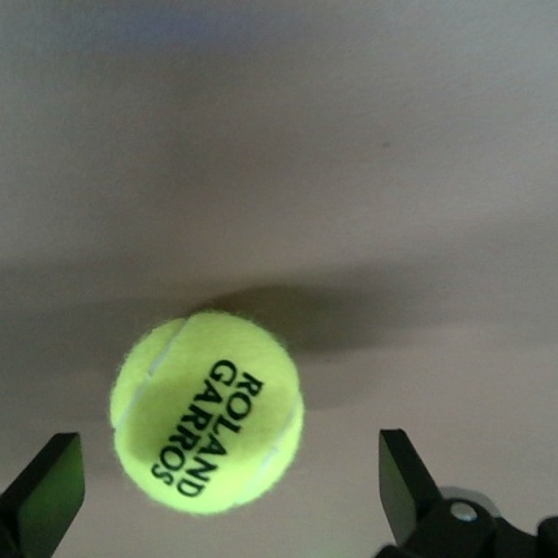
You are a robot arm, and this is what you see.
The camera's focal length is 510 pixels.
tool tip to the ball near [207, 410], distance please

Roughly 1.5 centimetres.

